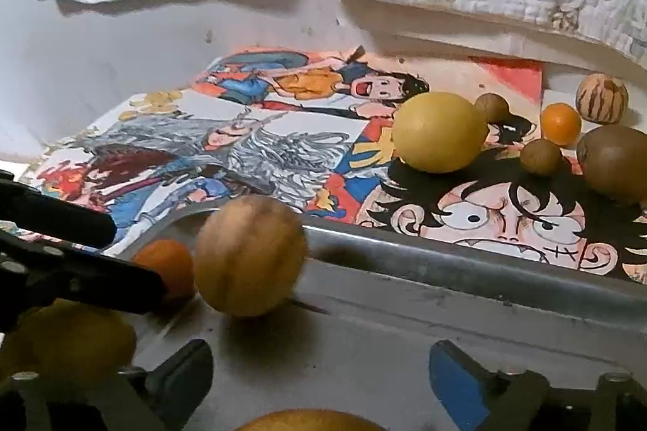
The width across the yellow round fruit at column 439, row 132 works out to 0.062 m.
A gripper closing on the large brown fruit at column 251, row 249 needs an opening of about 0.046 m.
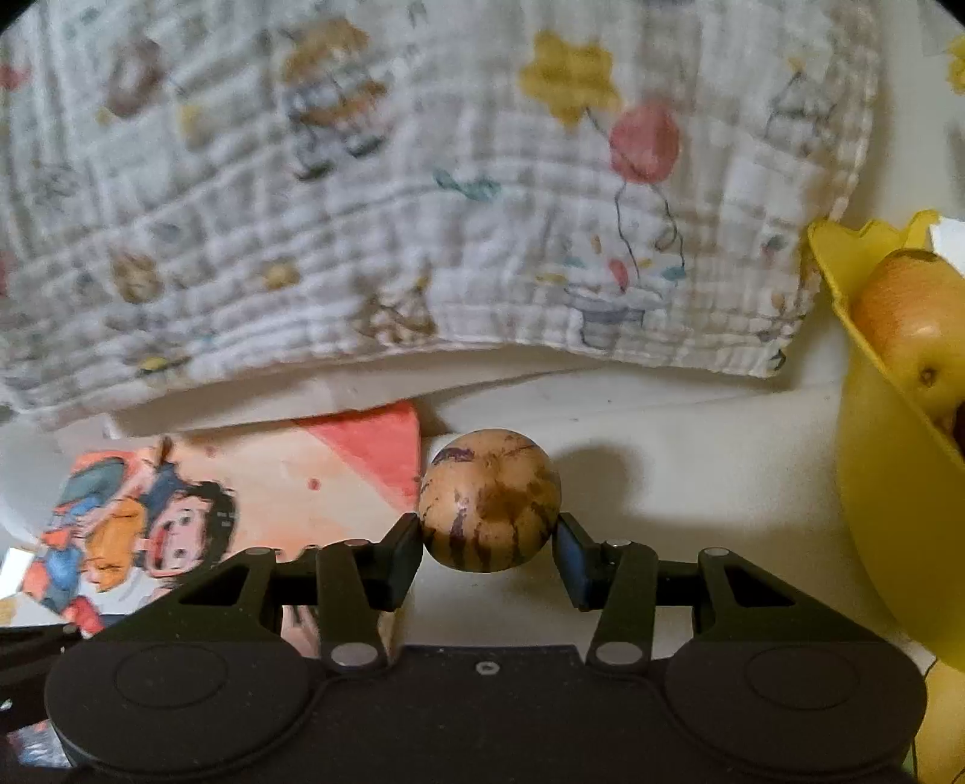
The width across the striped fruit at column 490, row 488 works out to 0.043 m.
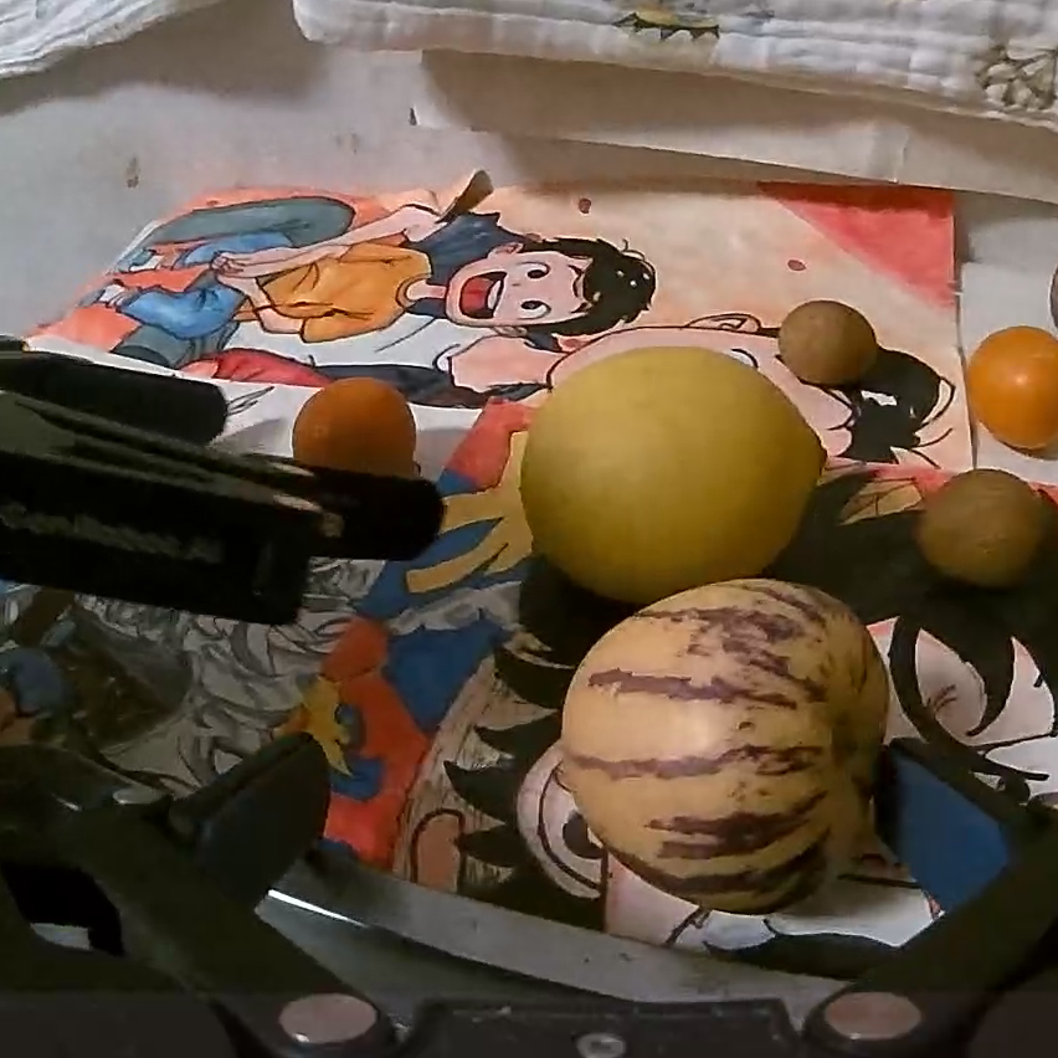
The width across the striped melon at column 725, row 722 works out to 0.048 m.
